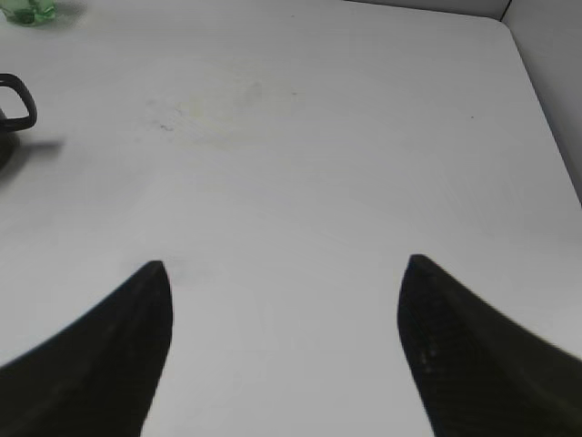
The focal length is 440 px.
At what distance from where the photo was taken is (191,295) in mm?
333

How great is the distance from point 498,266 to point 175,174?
0.288 metres

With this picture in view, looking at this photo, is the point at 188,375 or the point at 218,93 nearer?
the point at 188,375

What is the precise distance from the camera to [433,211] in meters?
0.400

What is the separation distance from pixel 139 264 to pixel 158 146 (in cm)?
12.7

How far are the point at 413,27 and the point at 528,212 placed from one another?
303 mm

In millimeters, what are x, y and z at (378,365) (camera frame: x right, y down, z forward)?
(60, 114, 313)

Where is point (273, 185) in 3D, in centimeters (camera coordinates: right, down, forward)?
(-1.8, -1.5, 40.5)

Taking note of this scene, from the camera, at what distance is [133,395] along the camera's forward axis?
9.4cm

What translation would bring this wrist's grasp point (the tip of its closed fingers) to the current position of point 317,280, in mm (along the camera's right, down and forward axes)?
(21, 36, 228)

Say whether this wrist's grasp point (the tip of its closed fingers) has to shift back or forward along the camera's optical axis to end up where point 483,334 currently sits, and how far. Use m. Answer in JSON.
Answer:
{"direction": "back", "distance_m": 0.038}

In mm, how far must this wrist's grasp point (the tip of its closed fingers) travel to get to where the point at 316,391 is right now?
205

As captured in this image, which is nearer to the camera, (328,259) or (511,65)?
(328,259)

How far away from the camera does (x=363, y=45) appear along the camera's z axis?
55.3 cm

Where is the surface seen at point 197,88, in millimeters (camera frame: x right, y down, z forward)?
(-102, -122, 481)

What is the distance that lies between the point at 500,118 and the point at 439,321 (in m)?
0.450

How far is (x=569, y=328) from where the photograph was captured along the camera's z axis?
1.118 ft

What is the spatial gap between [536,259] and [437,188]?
10.1cm

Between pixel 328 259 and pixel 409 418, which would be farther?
pixel 328 259

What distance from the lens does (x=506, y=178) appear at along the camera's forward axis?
0.432 metres

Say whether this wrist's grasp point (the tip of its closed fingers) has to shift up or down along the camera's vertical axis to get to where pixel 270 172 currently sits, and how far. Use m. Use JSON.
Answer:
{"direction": "up", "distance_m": 0.053}

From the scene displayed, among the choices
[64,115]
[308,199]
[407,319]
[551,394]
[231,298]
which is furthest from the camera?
[64,115]

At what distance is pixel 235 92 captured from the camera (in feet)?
1.579

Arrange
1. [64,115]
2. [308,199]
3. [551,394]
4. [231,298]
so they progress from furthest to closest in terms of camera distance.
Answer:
[64,115]
[308,199]
[231,298]
[551,394]

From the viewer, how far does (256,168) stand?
0.416 meters

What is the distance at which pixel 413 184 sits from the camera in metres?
0.419
